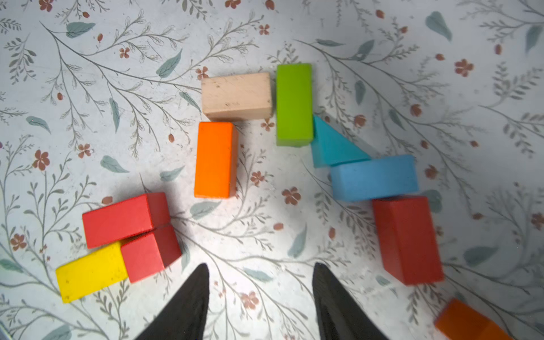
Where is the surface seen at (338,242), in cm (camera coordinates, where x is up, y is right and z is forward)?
(-6.5, 6.9, 17.5)

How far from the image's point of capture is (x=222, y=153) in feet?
0.513

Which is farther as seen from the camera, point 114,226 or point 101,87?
point 101,87

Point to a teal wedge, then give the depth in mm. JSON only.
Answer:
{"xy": [333, 147], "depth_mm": 153}

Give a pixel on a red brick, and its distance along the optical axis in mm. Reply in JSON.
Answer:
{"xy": [407, 240], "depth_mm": 145}

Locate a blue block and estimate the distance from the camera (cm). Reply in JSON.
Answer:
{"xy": [373, 178], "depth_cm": 15.0}

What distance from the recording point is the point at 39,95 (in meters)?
0.200

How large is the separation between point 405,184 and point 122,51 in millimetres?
293

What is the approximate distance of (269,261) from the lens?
0.575ft

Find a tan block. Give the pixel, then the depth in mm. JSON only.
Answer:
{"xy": [236, 95], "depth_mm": 161}

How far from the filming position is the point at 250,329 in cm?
17.1

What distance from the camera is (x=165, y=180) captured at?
186 mm

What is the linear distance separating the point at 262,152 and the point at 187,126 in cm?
7.8

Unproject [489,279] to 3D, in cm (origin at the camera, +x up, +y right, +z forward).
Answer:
(-9.2, 19.8, 16.7)

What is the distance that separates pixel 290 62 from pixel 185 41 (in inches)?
4.38

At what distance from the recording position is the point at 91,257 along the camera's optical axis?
0.154 meters

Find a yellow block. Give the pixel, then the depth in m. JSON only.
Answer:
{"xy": [91, 271], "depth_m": 0.153}

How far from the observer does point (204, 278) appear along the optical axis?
0.078 m

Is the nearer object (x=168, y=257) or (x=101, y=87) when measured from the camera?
(x=168, y=257)

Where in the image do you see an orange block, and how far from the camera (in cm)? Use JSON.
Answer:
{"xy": [216, 159], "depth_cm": 15.6}

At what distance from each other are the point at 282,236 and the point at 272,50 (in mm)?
171

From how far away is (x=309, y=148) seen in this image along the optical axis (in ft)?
0.602
